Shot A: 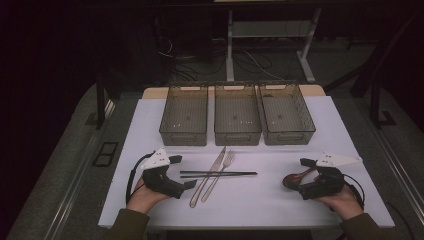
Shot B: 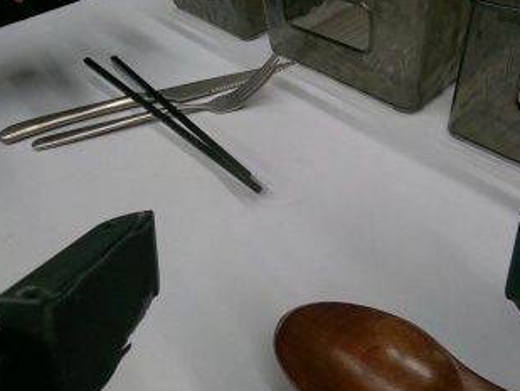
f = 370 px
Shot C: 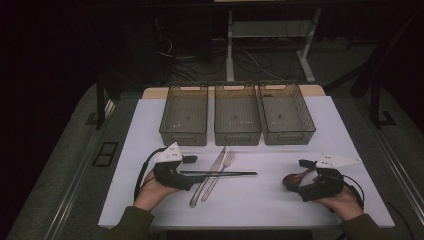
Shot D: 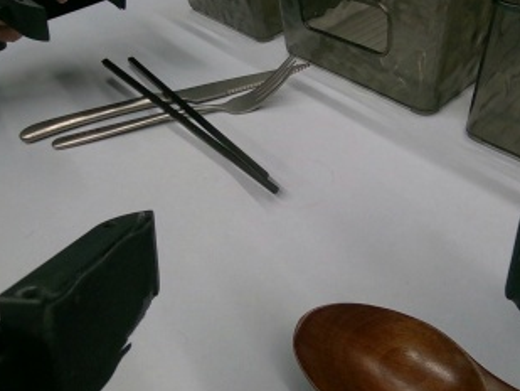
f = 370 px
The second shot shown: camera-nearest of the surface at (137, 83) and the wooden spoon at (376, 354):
the wooden spoon at (376, 354)
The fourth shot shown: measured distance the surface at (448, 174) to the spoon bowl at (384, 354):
11.1 cm
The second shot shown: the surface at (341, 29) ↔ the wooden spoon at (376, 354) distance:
28.3 cm
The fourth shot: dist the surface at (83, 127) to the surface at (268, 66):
15.5 cm
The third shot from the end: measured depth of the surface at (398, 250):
16.4 cm
